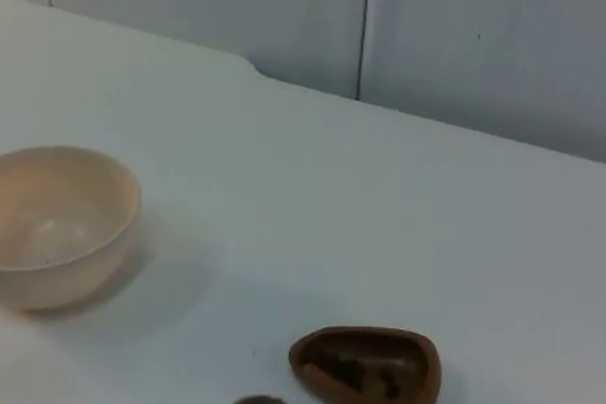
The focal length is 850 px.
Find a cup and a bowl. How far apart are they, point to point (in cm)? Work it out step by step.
Cup: at (366, 376), depth ≈ 54.2 cm
Bowl: at (39, 223), depth ≈ 66.9 cm
Offset across the image ≈ 25.2 cm
Depth offset = 66.9 - 54.2 = 12.7 cm
Straight-line distance = sqrt(offset across the image^2 + depth offset^2) = sqrt(25.2^2 + 12.7^2) = 28.2 cm
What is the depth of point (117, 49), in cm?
93.3
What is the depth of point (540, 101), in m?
0.764
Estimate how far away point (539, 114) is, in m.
0.772
